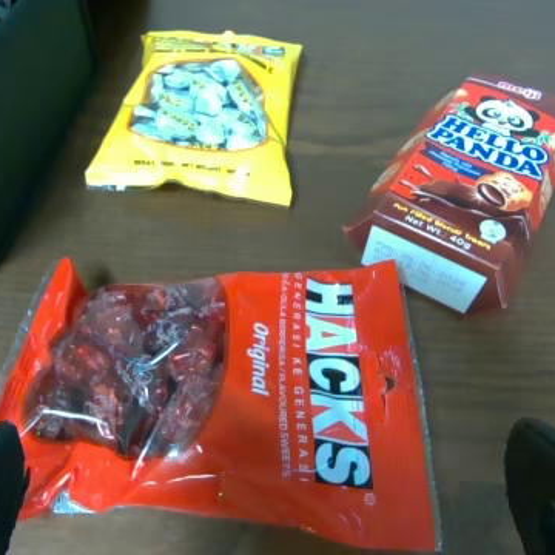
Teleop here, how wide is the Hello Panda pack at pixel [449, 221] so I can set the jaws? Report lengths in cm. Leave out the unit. 7.6
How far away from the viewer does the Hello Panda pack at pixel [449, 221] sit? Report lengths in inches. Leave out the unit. 8.7
